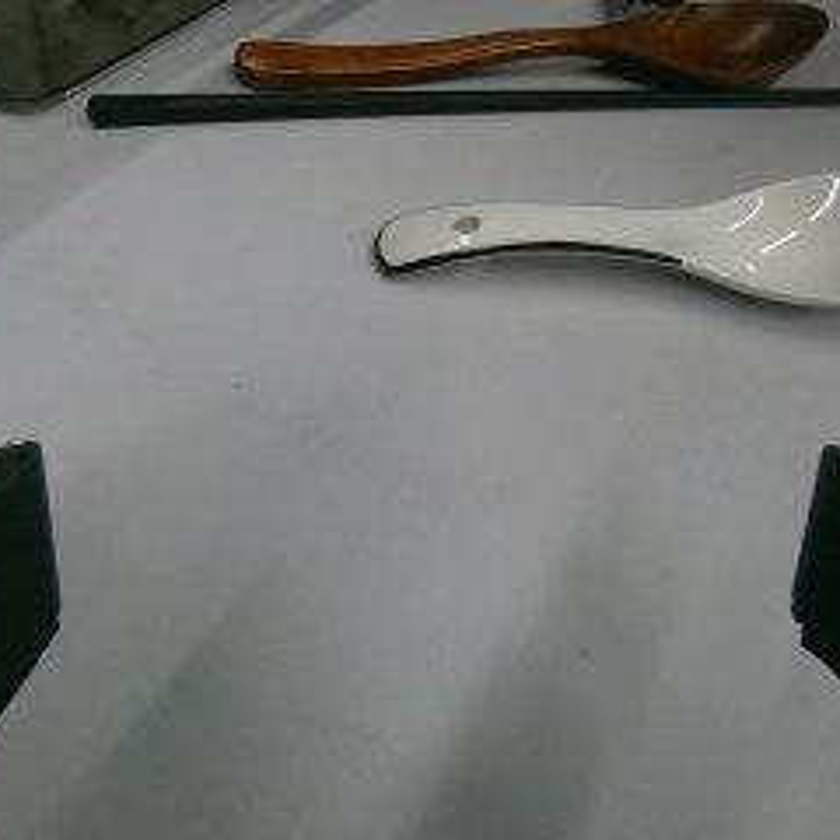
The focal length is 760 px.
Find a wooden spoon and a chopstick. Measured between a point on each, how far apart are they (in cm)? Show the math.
Wooden spoon: pixel (729, 43), depth ≈ 22.6 cm
Chopstick: pixel (117, 110), depth ≈ 19.4 cm
Gap in the image plane ≈ 17.7 cm
Depth gap = 22.6 − 19.4 = 3.2 cm
Distance = √(gap in the image plane² + depth gap²) = √(17.7² + 3.2²) = 18.0 cm
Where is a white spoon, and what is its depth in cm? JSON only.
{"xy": [838, 236], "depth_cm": 18.1}
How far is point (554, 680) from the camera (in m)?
0.126
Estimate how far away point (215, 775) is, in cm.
11.2
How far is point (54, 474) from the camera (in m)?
0.138
